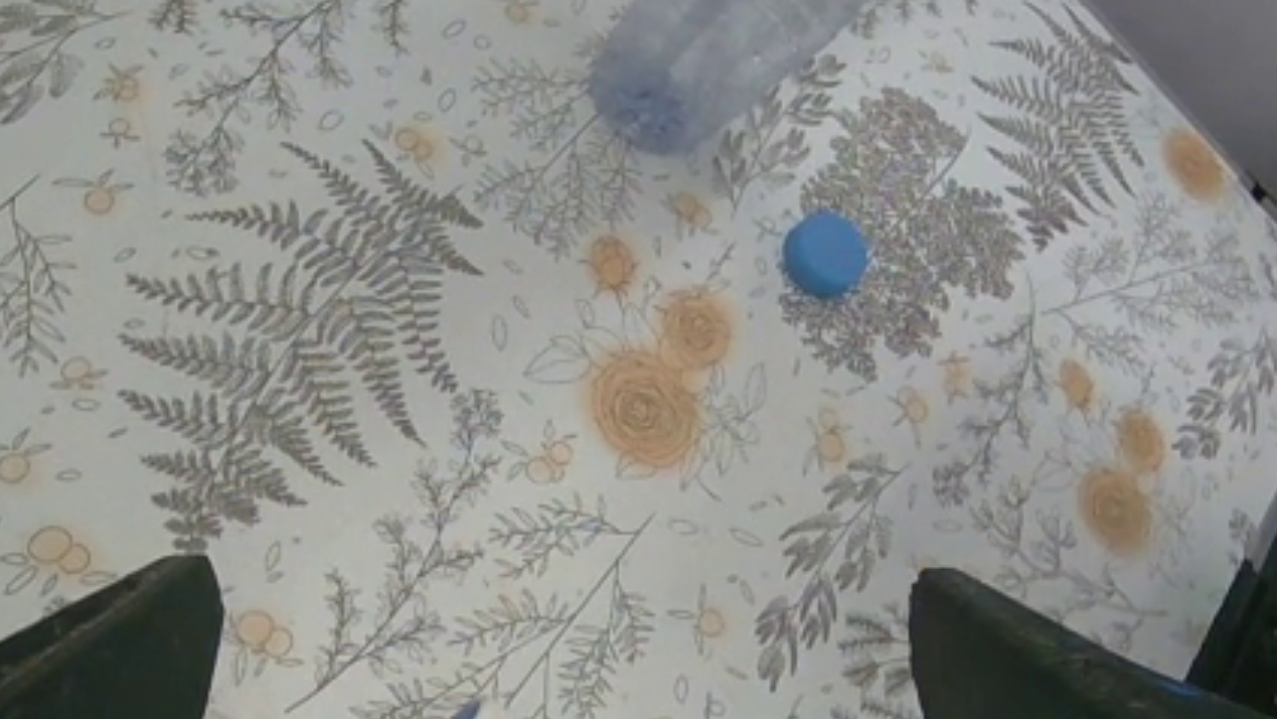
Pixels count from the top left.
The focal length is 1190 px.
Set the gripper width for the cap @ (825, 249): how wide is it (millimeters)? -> about 33 mm
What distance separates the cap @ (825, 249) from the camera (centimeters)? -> about 45.9 cm
